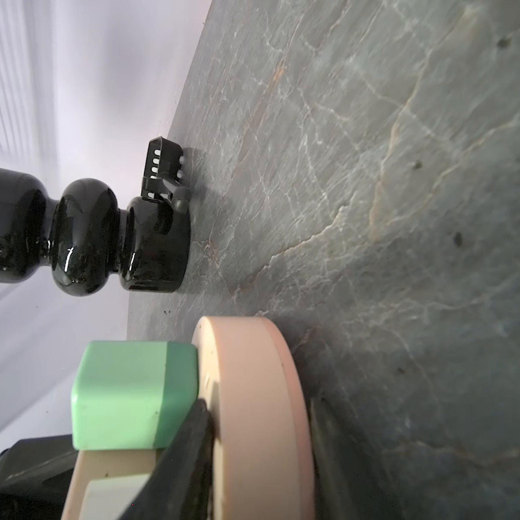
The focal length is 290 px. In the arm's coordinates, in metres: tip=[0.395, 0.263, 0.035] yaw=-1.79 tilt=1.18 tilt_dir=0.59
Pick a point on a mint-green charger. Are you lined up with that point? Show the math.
Mint-green charger: pixel (131, 395)
Where the gripper would land if lowered vertically: (323, 408)
Offset right in the picture: about -0.024 m
Offset up in the picture: about 0.005 m
Picture right, in the arm's axes = (cos(yaw), sin(yaw)) = (cos(-1.79), sin(-1.79)) = (-0.217, -0.976)
Picture up, in the arm's axes = (-sin(yaw), cos(yaw)) = (0.976, -0.217)
Move = offset right * picture right + offset up * picture up = -0.024 * (-0.217, -0.976) + 0.005 * (0.976, -0.217) = (0.010, 0.022) m
Target = tip + move = (0.395, 0.263) + (0.010, 0.022) = (0.405, 0.285) m
Distance to move = sqrt(0.010^2 + 0.022^2) = 0.024 m
Lined up (within 0.02 m)? 0.024 >= 0.02, so no
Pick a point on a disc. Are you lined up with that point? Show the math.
Disc: pixel (257, 405)
Where the gripper would land if lowered vertically: (323, 408)
Offset right in the picture: about 0.018 m (measured parallel to the ground, though from here the point appears left of the landing spot)
Offset up in the picture: about 0.008 m
Picture right, in the arm's axes = (cos(yaw), sin(yaw)) = (cos(-1.79), sin(-1.79)) = (-0.217, -0.976)
Picture up, in the arm's axes = (-sin(yaw), cos(yaw)) = (0.976, -0.217)
Move = offset right * picture right + offset up * picture up = 0.018 * (-0.217, -0.976) + 0.008 * (0.976, -0.217) = (0.004, -0.019) m
Target = tip + move = (0.395, 0.263) + (0.004, -0.019) = (0.399, 0.244) m
Distance to move = sqrt(0.004^2 + (-0.019)^2) = 0.019 m
Lined up (within 0.02 m)? 0.019 < 0.02, so yes
